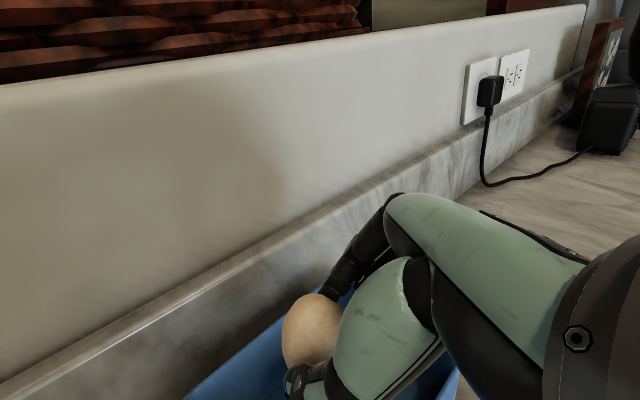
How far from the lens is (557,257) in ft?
0.216

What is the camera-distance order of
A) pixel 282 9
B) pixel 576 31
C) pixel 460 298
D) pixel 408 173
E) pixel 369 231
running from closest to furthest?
1. pixel 460 298
2. pixel 369 231
3. pixel 282 9
4. pixel 408 173
5. pixel 576 31

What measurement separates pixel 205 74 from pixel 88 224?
0.116m

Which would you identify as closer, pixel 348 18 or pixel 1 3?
pixel 1 3

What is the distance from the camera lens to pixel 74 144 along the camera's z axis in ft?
0.534

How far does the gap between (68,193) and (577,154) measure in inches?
28.39

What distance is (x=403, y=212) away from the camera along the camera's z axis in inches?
4.43

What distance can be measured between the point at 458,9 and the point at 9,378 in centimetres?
64.2

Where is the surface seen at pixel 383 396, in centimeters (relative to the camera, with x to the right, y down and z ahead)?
(1.9, 6.0, 9.2)

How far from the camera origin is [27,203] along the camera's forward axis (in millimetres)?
157

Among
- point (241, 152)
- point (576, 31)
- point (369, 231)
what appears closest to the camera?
point (369, 231)

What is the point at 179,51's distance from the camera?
21.7 centimetres

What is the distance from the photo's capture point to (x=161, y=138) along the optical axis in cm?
19.0

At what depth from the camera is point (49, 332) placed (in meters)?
0.181

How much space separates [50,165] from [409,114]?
330 millimetres

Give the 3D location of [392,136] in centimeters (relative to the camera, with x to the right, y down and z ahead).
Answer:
(8.4, -7.4, 35.0)

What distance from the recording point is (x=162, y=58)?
214 mm

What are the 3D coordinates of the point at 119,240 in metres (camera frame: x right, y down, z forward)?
(-0.127, 0.026, 0.191)

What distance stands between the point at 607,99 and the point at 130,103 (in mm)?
720

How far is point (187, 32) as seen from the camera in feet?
0.727

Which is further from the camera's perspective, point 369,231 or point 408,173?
point 408,173

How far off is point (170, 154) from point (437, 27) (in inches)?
13.01
